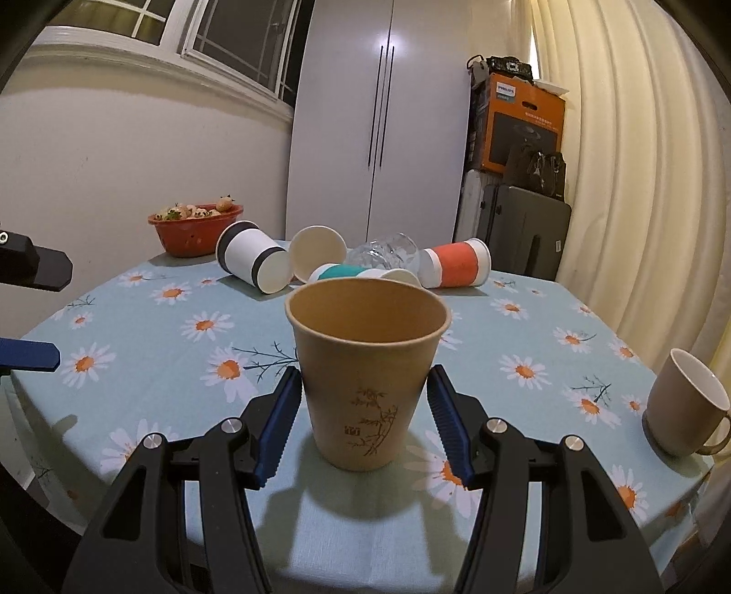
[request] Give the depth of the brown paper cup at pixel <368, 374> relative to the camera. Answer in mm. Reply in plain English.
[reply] The camera is separated from the brown paper cup at pixel <368, 374> by 93 mm.
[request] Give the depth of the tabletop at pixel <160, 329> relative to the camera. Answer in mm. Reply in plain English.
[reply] The camera is separated from the tabletop at pixel <160, 329> by 223 mm.
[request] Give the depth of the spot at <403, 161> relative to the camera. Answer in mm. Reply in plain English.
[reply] The camera is separated from the spot at <403, 161> by 1422 mm.
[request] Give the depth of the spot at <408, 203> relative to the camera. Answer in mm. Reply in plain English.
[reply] The camera is separated from the spot at <408, 203> by 1518 mm.
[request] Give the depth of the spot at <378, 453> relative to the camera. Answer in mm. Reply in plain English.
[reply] The camera is separated from the spot at <378, 453> by 121 mm.
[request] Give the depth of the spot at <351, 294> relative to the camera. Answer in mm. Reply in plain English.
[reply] The camera is separated from the spot at <351, 294> by 145 mm.
